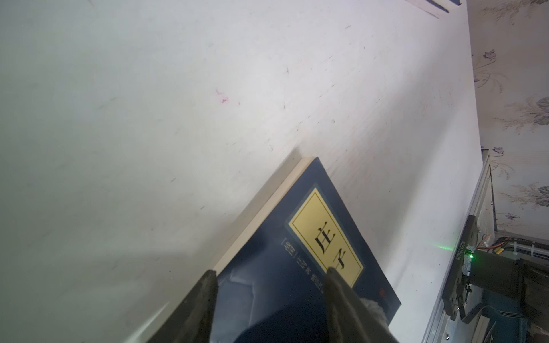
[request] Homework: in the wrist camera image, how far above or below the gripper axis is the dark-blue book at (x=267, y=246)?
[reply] 3 mm up
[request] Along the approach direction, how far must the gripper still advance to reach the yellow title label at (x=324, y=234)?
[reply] ~37 mm
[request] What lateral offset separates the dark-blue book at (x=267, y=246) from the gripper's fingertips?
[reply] 2 mm to the left
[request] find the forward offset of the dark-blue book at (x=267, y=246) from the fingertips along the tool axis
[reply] ~16 mm
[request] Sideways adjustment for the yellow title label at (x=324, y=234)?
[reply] 36 mm to the right
